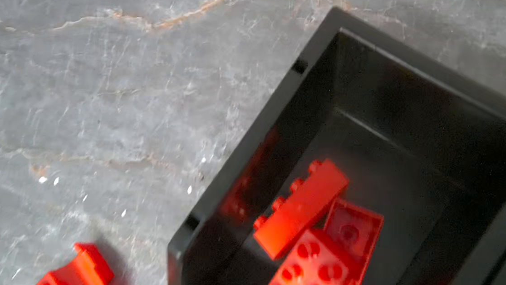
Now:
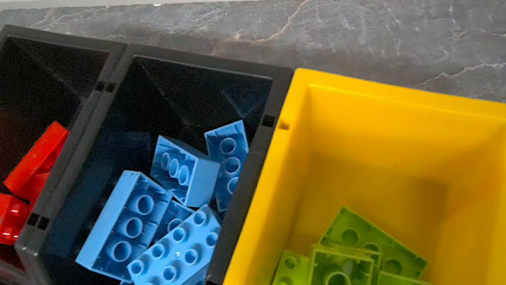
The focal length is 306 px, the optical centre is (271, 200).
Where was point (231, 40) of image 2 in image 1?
out of view
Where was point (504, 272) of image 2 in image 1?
out of view
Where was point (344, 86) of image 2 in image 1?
out of view
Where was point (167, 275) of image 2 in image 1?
out of view
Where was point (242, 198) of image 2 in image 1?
out of view
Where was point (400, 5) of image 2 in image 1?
out of view
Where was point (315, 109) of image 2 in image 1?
out of view
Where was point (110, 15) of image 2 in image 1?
out of view
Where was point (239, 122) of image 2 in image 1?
out of view
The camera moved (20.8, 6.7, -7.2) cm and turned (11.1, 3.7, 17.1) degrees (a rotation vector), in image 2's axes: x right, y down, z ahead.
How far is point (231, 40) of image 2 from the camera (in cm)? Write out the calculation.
Match in image 1: out of view, so can't triangulate
Depth ≈ 29.7 cm
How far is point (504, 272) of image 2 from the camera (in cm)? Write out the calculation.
Match in image 1: out of view, so can't triangulate
Depth ≈ 13.0 cm
